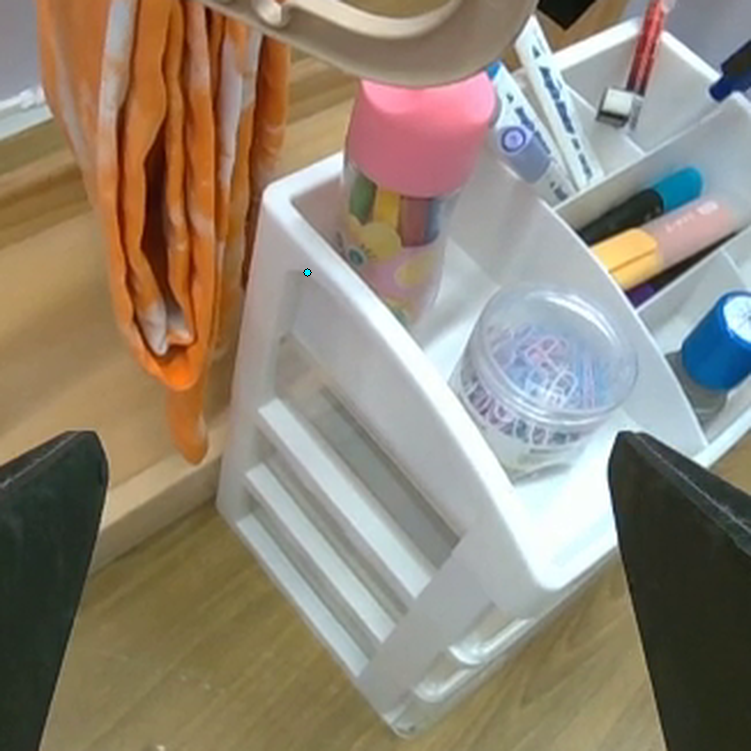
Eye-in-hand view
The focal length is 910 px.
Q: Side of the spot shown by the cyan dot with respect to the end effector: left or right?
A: left
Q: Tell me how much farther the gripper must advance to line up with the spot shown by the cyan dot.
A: 139 mm
